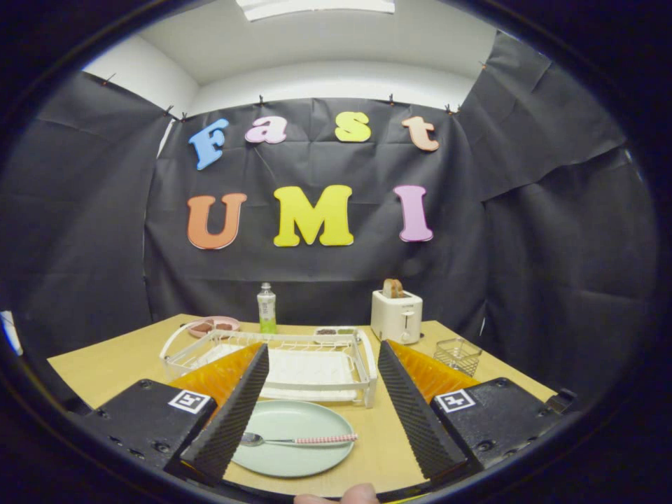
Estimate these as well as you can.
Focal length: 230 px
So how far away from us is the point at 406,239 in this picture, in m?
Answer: Roughly 0.992 metres from the viewpoint.
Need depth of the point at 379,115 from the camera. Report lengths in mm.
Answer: The depth is 1053 millimetres.
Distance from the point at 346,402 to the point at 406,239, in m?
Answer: Estimated: 0.828 metres.
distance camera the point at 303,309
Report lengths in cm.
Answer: The depth is 92.4 centimetres.
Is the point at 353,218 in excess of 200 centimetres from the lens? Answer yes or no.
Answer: No.
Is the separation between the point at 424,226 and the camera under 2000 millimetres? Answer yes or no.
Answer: Yes.
